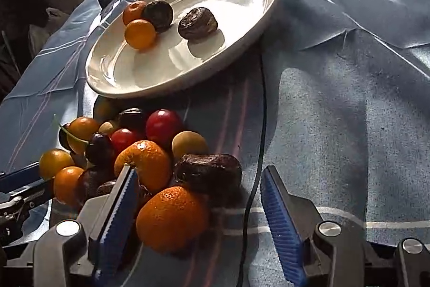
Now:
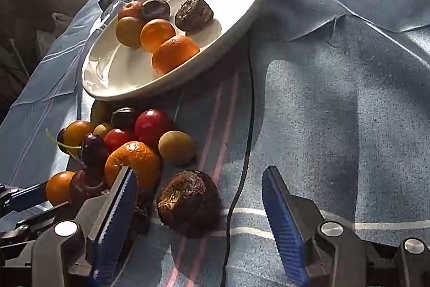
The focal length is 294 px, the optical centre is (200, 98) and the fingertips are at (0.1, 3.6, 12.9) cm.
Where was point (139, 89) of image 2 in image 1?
[150, 88]
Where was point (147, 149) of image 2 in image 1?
[158, 148]
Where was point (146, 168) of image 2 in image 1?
[157, 167]
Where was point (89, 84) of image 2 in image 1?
[94, 80]
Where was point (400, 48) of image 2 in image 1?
[406, 63]
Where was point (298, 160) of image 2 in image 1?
[315, 163]
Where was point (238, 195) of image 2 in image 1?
[253, 195]
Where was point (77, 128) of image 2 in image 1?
[81, 125]
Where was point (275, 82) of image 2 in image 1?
[289, 89]
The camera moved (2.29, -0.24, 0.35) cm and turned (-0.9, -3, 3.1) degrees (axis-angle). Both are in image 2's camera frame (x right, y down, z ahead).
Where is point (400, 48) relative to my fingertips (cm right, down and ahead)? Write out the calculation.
In image 1: (406, 63)
Lens distortion: too large to triangulate
Depth by eye ~ 15.7 cm
Right of the camera ~ 13.0 cm
Down from the camera ~ -3.3 cm
From the fingertips = (right, down, depth) - fingertips = (13.0, -3.3, 15.7) - (0.1, 3.6, 12.9) = (12.9, -6.9, 2.8) cm
Is that point where the fingertips would close? no
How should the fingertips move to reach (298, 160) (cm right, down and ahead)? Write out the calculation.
In image 1: (315, 163)
Lens distortion: too large to triangulate
Depth by eye ~ 14.9 cm
Right of the camera ~ 5.2 cm
Down from the camera ~ 3.3 cm
From the fingertips = (right, down, depth) - fingertips = (5.2, 3.3, 14.9) - (0.1, 3.6, 12.9) = (5.1, -0.3, 2.0) cm
Is that point where the fingertips would close? no
